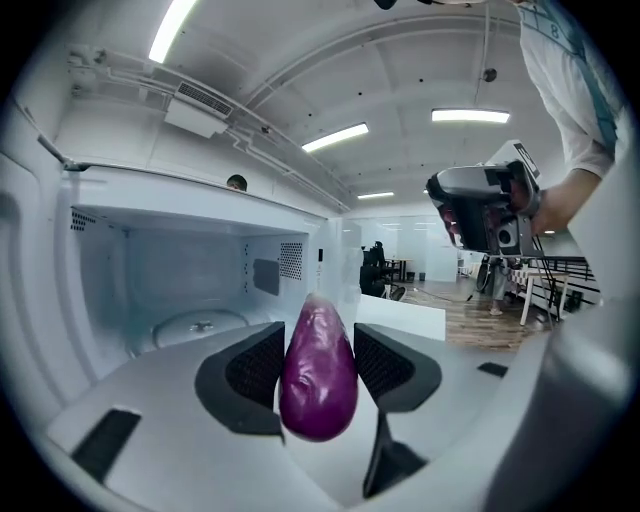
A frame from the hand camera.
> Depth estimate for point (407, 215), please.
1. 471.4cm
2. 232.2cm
1.
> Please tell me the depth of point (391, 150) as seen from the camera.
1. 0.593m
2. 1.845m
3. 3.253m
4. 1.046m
3.
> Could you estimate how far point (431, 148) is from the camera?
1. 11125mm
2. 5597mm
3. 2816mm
3.
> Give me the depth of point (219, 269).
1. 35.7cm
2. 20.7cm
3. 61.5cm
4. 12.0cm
1.
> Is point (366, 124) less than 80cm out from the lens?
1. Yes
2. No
2.
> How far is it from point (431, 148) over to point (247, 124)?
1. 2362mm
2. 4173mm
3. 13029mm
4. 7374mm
2.
